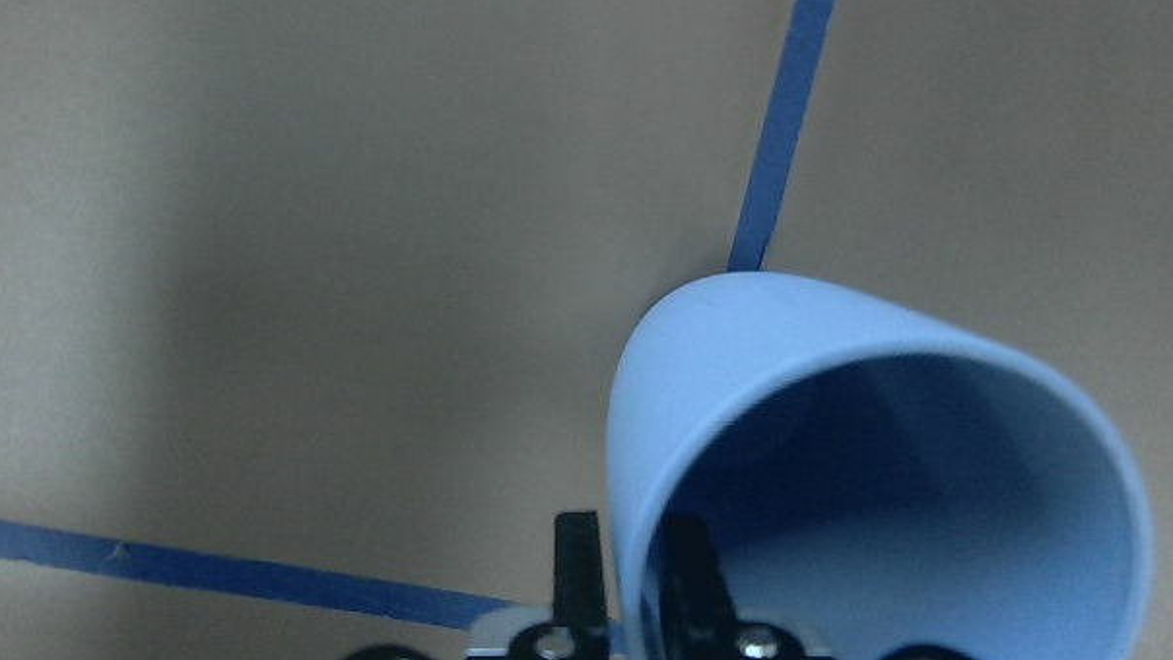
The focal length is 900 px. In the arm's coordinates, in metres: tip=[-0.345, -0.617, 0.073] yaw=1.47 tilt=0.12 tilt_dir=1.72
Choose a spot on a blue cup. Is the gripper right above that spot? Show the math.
Blue cup: pixel (898, 480)
Where the gripper would land: (573, 443)
Gap right in the image: about 0.066 m
Gap up in the image: about 0.002 m
Image right, in the arm's axes = (cos(yaw), sin(yaw)) = (cos(1.47), sin(1.47)) = (0.101, 0.995)
Image up, in the arm's axes = (-sin(yaw), cos(yaw)) = (-0.995, 0.101)
Move = gap right * image right + gap up * image up = 0.066 * (0.101, 0.995) + 0.002 * (-0.995, 0.101) = (0.005, 0.066) m
Target = tip + move = (-0.345, -0.617) + (0.005, 0.066) = (-0.340, -0.551) m
Distance to move = sqrt(0.005^2 + 0.066^2) = 0.066 m
Lined up (within 0.02 m)? 0.066 >= 0.02, so no
